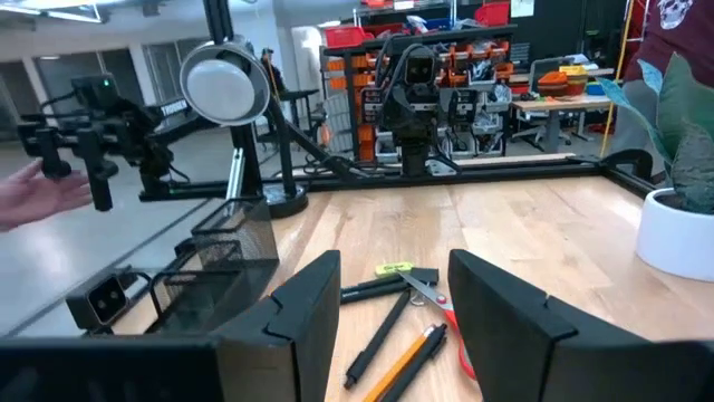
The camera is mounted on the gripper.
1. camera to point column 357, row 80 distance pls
Around 101.0 in.
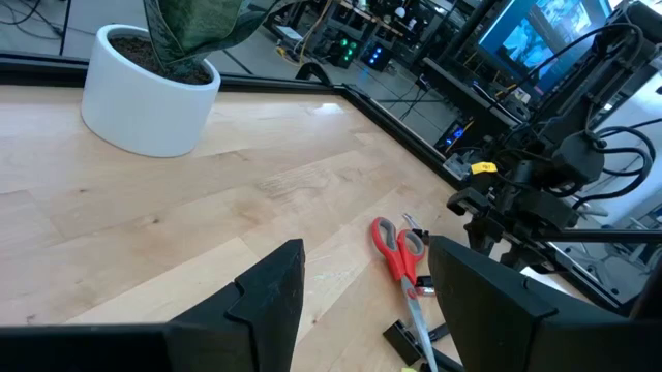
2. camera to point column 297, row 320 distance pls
Around 3.6 in.
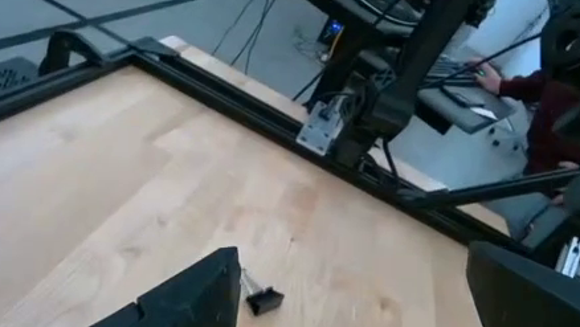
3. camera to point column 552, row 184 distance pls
Around 23.5 in.
